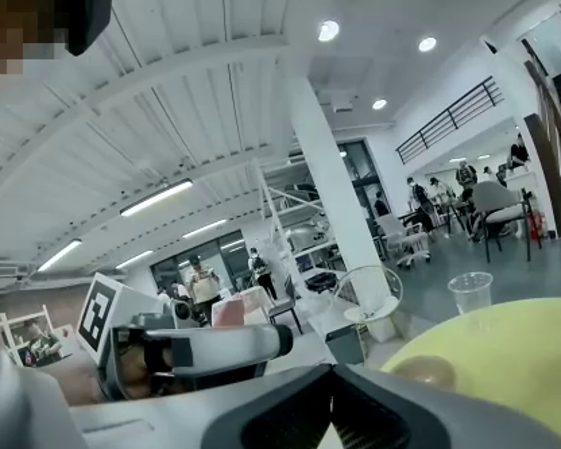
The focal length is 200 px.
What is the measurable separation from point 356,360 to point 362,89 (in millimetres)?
7378

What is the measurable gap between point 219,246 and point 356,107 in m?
6.354

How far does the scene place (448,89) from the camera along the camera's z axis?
446.6cm

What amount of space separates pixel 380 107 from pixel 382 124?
0.919m

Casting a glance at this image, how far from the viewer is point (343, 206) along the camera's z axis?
5.652 feet

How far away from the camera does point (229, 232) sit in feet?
17.321

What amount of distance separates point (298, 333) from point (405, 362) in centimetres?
254.0

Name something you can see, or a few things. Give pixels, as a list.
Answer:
- clear plastic cup (472, 291)

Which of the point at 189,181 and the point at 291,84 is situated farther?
the point at 189,181

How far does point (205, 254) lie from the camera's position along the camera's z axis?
205.94 inches

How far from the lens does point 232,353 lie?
0.382 ft

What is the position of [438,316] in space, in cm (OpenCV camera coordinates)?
(110.7, 62.6, 105.5)

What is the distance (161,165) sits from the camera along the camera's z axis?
9.134ft

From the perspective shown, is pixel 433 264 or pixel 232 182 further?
pixel 232 182

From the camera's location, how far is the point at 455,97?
434.9 cm

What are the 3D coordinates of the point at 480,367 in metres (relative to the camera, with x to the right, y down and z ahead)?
(0.335, 0.237, 0.184)

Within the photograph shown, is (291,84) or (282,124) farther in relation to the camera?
(282,124)

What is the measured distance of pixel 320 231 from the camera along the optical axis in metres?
2.087
